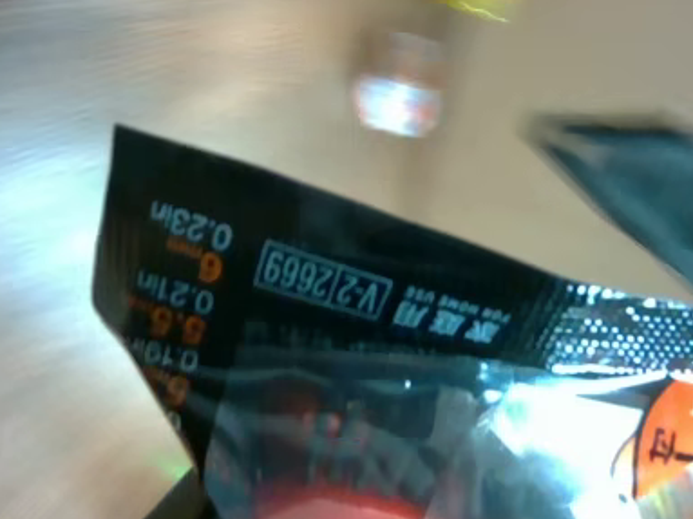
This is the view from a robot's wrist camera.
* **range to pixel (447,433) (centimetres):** 8.8
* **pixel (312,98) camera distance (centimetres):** 34.9
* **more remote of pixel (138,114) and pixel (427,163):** pixel (427,163)
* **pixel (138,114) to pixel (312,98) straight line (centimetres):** 15.1
